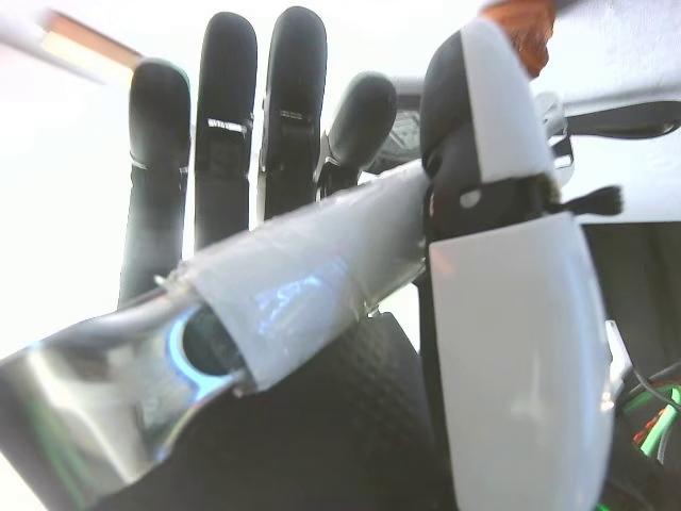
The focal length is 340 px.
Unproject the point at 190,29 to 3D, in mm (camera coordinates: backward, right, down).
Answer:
(-209, -97, -157)

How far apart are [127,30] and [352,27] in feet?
0.49

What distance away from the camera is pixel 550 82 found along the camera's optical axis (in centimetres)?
22.3

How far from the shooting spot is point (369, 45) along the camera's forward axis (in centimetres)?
21.3

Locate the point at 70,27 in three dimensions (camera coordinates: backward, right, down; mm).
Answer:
(-201, -174, -158)

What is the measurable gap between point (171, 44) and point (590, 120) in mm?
299

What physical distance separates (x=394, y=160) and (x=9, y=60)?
338 millimetres

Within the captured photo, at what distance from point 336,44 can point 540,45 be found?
0.395 ft

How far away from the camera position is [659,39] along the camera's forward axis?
0.17 meters

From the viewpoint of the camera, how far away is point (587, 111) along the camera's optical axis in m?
0.25

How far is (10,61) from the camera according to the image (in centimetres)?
23.1

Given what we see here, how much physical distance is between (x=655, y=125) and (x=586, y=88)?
0.165 feet

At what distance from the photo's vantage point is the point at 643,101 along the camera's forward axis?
226mm

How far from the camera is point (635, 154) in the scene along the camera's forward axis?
308mm

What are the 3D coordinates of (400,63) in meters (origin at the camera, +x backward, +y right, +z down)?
(-0.226, 0.040, -0.143)

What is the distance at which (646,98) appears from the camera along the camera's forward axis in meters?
0.22

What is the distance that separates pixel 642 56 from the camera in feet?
0.62
